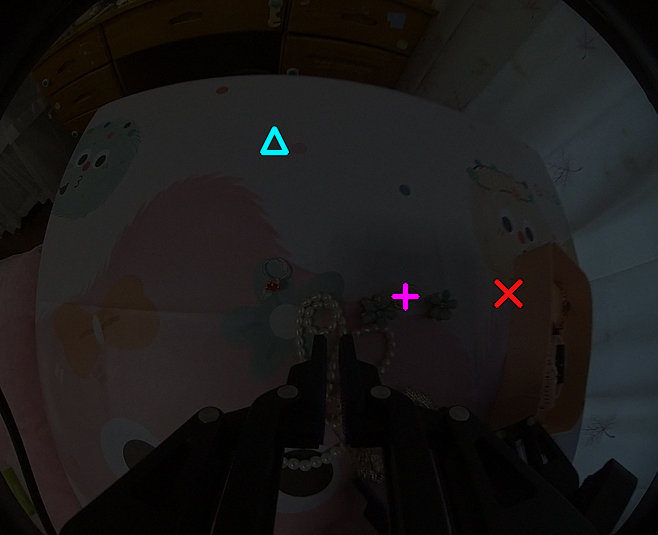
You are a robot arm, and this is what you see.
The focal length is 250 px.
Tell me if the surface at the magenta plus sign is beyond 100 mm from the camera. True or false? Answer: True
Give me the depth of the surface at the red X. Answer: 177 mm, roughly.
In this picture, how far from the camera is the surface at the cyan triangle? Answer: The camera is 163 mm from the surface at the cyan triangle.
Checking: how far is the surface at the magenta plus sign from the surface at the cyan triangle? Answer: That's roughly 143 mm.
